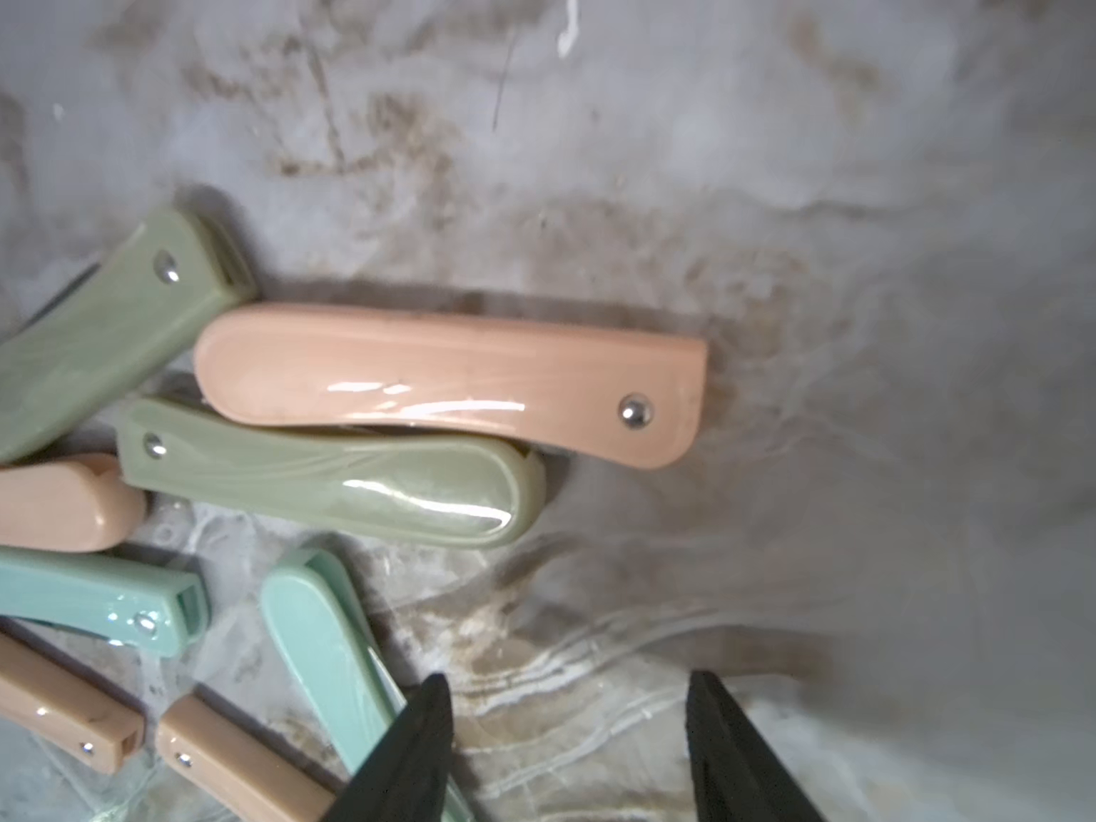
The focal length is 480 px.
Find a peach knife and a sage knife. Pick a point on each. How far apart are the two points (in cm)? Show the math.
Peach knife: at (452, 377), depth ≈ 8.5 cm
Sage knife: at (333, 474), depth ≈ 9.7 cm
Offset in the image plane ≈ 3.2 cm
Depth offset = 9.7 - 8.5 = 1.2 cm
Straight-line distance = √(offset in the image plane² + depth offset²) = √(3.2² + 1.2²) = 3.4 cm
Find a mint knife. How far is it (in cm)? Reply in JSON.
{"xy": [320, 631], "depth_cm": 10.8}
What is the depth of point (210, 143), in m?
0.093
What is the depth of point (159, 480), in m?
0.109
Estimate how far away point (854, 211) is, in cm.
7.4
